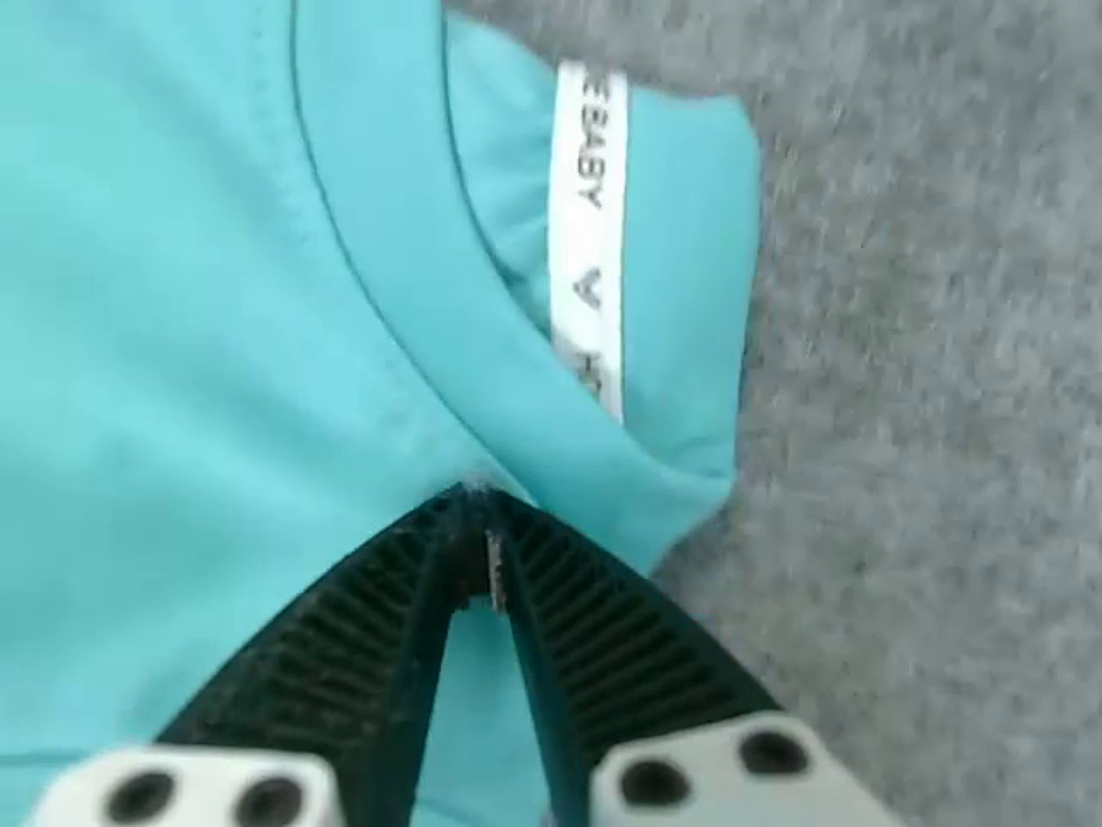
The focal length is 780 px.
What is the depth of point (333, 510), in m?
0.136
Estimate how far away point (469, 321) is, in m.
0.135
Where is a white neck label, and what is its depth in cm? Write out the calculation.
Position in the image: (589, 242)
Endpoints: (585, 382), (589, 71)
Size in the image = sqrt((589 - 585)^2 + (382 - 71)^2) = 311 px
Physical size ≈ 5.3 cm
Distance from the camera = focal length * physical size / size in the image = 780 * 5.3 / 311 = 13.3 cm
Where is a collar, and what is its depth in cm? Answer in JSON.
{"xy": [398, 293], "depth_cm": 13.5}
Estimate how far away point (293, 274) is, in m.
0.133
